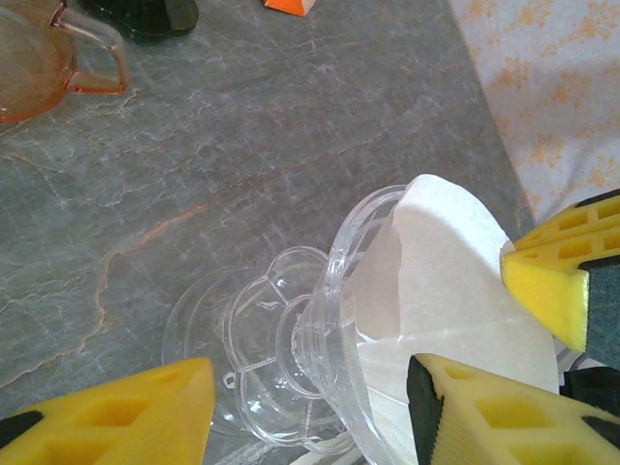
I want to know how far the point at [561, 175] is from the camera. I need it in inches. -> About 24.3 inches.
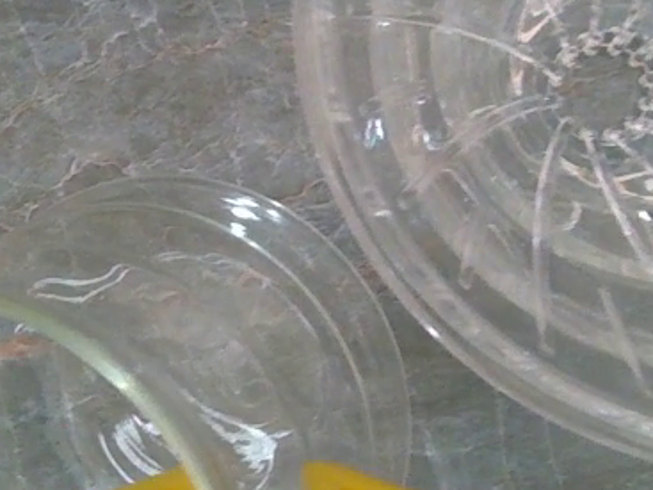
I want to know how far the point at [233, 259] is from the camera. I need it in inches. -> About 6.6 inches.
